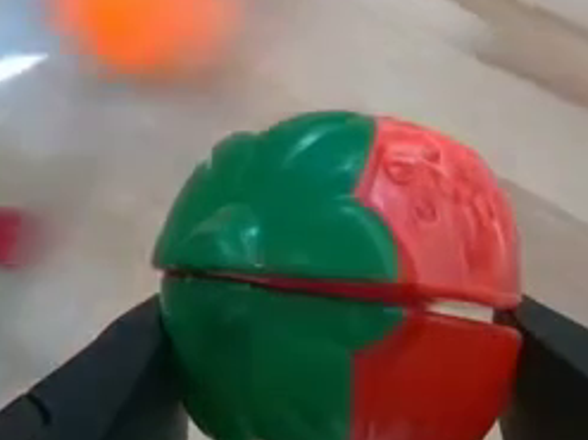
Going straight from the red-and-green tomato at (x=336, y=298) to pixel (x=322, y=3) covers 8 in.
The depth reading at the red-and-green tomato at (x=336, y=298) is 3 in.
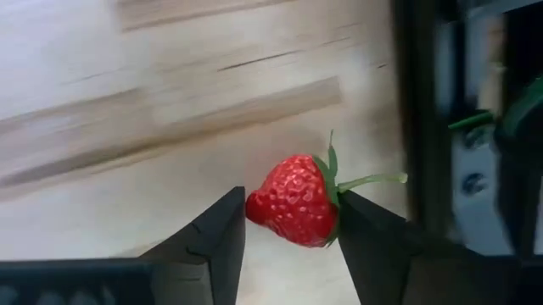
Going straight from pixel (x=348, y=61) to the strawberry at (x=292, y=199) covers 2 in.
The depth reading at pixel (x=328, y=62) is 4 in.
